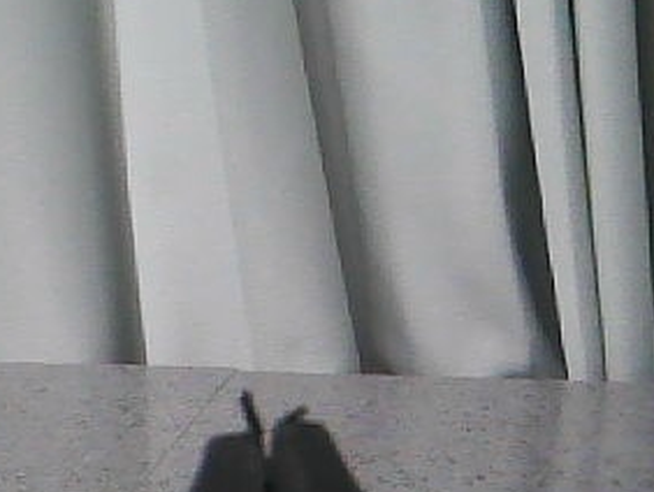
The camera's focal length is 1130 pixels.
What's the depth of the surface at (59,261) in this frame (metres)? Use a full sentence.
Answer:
The surface at (59,261) lies at roughly 0.701 m from the camera.
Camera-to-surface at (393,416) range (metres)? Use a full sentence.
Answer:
From the lens, the surface at (393,416) is about 0.588 m away.
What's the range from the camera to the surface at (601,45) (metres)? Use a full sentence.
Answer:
In this image, the depth of the surface at (601,45) is roughly 0.605 m.
